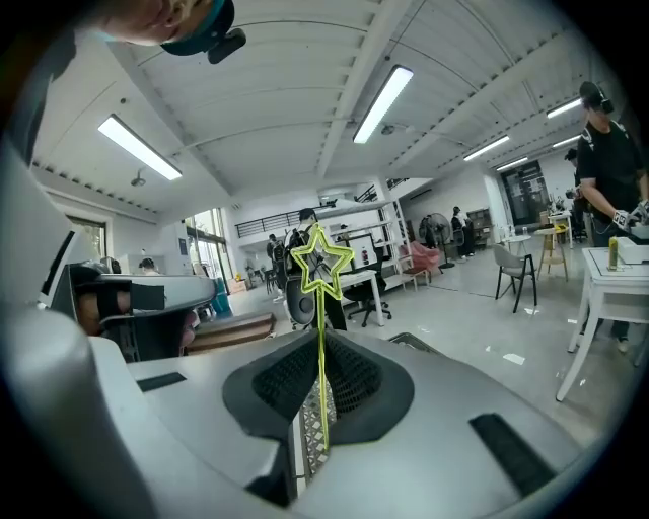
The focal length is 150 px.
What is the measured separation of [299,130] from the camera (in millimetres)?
1707

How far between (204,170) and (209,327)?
2791 millimetres

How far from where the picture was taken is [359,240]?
1.956m

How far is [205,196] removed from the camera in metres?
2.390

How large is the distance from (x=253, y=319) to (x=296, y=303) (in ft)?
5.897

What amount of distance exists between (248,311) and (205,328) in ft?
3.364

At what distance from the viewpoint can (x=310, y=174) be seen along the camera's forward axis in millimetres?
2981

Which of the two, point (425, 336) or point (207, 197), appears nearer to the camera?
point (425, 336)

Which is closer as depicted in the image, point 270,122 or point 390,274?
point 270,122

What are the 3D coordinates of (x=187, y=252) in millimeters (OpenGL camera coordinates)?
(-3679, 105, -3265)

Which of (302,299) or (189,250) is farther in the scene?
(189,250)

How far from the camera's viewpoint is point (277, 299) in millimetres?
3481

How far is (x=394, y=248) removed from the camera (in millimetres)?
3196

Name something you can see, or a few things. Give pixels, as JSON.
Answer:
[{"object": "outlined star", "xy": [322, 262]}]

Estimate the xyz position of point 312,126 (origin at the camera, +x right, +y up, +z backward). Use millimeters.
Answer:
(-169, 1754, -1686)

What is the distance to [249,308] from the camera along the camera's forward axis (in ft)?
11.328

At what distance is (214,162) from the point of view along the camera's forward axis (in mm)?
1749

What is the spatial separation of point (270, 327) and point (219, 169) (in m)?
2.699
